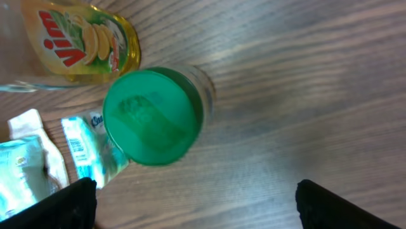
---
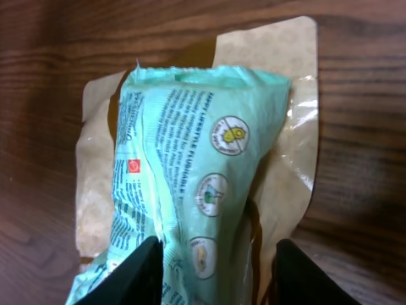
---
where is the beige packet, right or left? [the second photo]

Right.

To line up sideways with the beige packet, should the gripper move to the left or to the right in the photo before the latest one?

Left.

